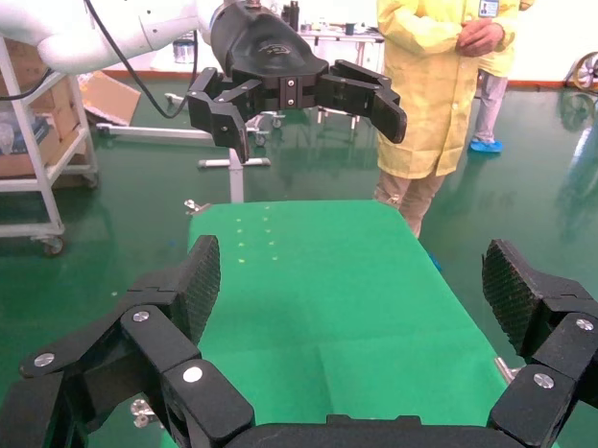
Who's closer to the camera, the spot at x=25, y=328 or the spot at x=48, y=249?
The spot at x=25, y=328.
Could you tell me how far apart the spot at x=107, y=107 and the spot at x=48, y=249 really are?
1.62m.
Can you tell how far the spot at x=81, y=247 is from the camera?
2.04m.
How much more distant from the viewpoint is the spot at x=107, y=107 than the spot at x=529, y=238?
0.94m.
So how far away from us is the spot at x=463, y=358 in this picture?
0.71m.
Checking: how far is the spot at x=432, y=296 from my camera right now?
0.84m.
